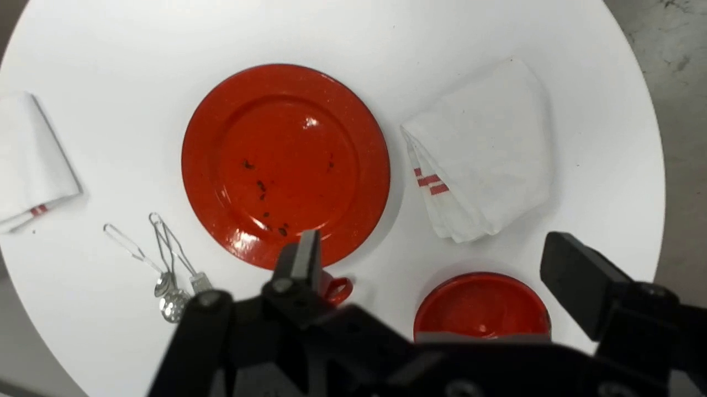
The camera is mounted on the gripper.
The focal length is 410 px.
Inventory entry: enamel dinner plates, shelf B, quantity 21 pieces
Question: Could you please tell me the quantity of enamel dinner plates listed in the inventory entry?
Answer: The entry lists 21 pieces.

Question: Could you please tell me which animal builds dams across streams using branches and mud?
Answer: Beavers build dams across streams using branches and mud.

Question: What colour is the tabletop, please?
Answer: It is white.

Question: The cloth at (489, 149) width?
Answer: Roughly 16.9 cm.

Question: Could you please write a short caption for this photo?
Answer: A robot gripper reaches over a round table set with dishes, utensils and folded cloths.

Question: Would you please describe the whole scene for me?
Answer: A round white table is seen from above, with a red plate, a red bowl and a partly hidden red item with a handle on it. White cloths with red stripes lie on either side, and a few metal utensils rest at the left. Dark gripper parts cover the bottom of the view.

